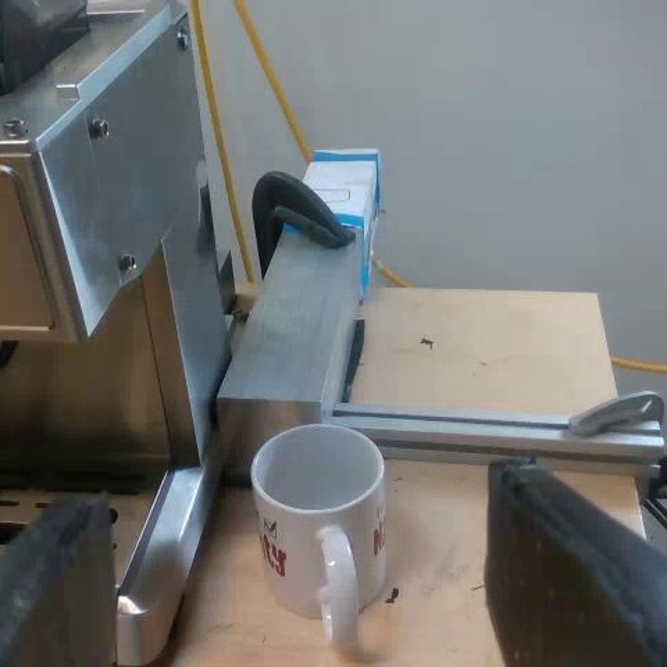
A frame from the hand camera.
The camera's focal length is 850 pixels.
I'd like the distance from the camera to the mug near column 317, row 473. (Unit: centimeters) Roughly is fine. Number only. 56
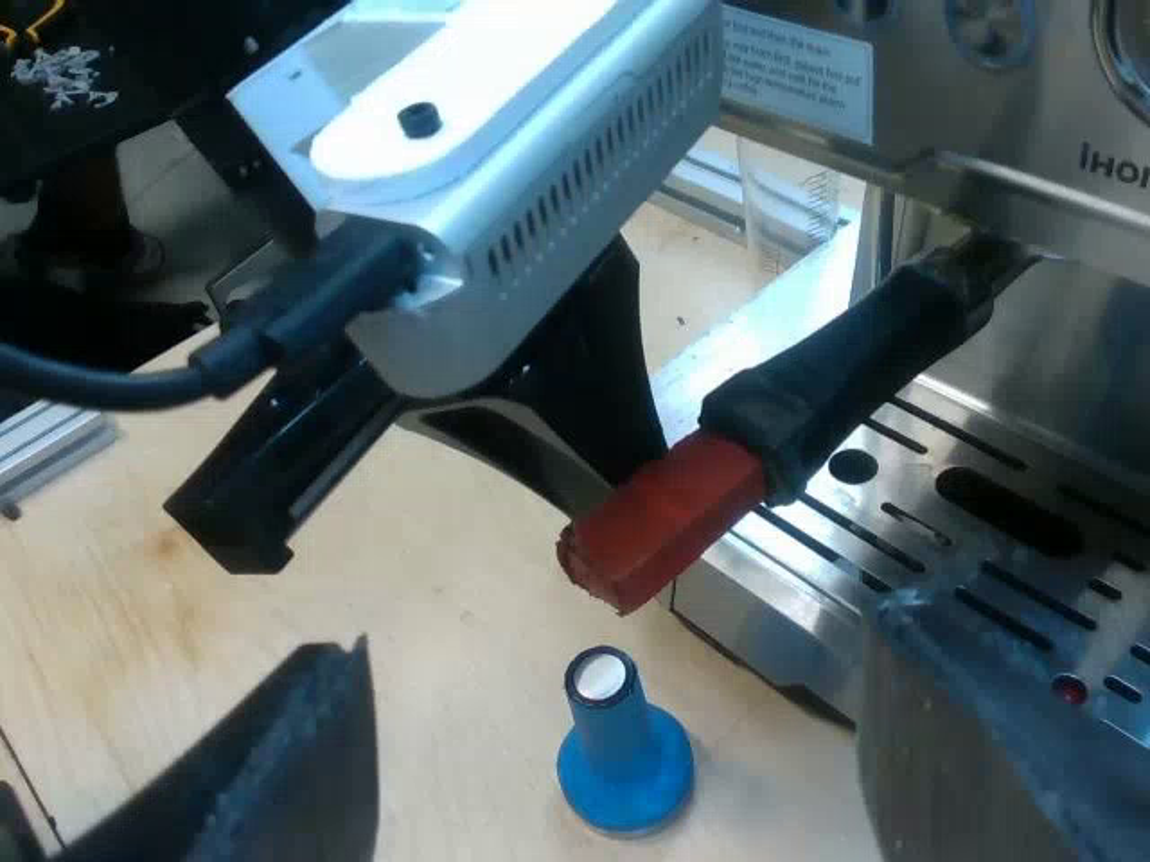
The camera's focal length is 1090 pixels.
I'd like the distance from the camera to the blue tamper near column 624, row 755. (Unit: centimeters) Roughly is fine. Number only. 38
